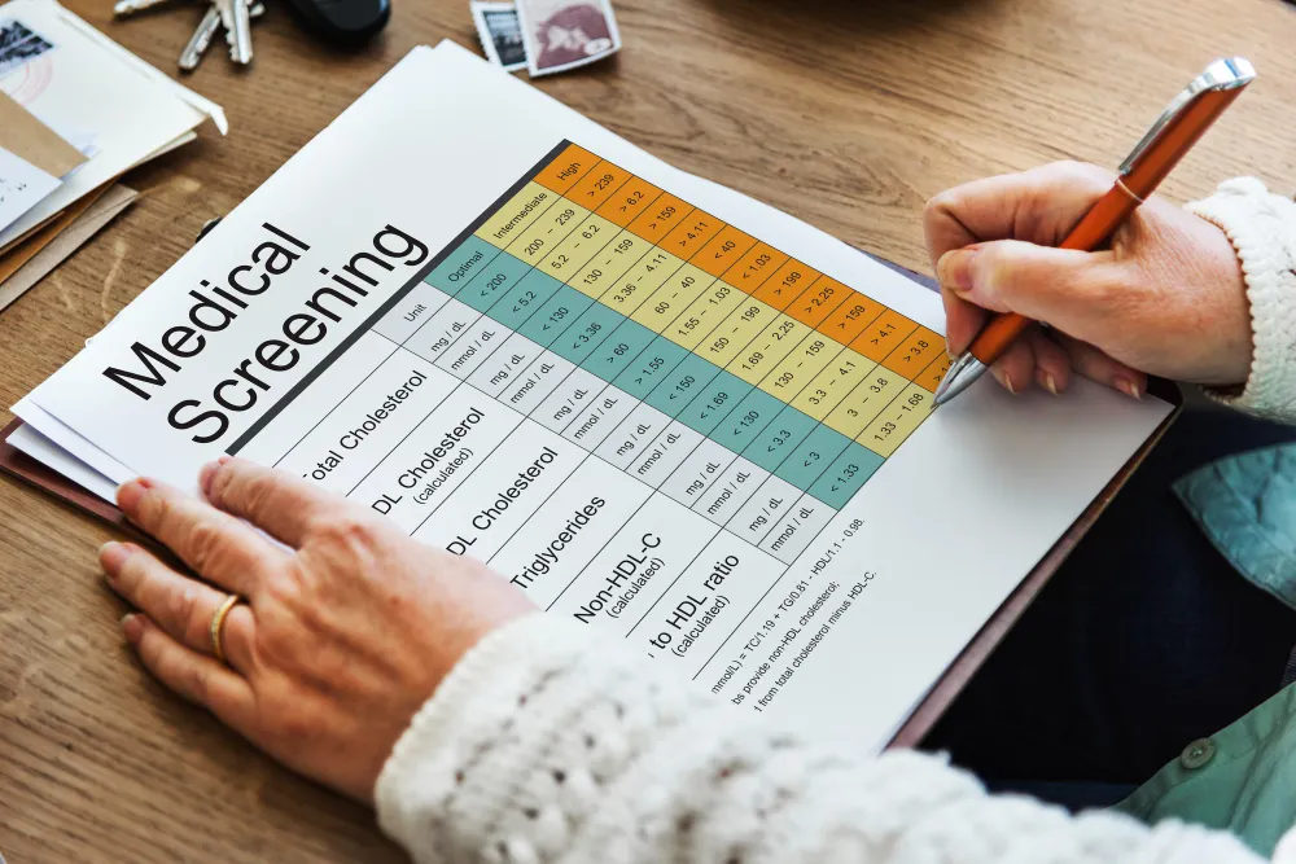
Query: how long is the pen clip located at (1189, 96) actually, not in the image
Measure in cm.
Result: 4.4
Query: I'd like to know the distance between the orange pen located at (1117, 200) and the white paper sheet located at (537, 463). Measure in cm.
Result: 17.9
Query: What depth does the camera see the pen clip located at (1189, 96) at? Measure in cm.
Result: 46.3
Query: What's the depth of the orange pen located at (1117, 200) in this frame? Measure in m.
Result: 0.494
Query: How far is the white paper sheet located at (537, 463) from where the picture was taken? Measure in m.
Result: 0.497
